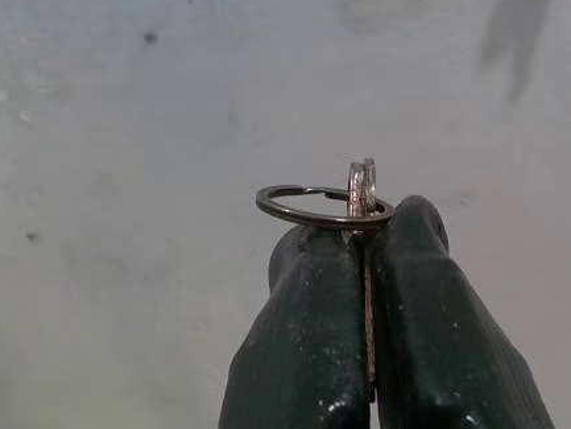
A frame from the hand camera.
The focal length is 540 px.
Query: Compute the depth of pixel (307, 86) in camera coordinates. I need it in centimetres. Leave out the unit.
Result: 37.6
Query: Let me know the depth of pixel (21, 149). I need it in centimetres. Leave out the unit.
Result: 46.0
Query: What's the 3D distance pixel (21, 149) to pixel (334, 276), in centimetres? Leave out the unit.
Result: 45.5
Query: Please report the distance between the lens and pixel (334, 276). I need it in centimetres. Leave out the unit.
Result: 7.2
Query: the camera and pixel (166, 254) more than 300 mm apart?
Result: Yes
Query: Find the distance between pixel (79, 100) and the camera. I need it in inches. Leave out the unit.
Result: 16.6
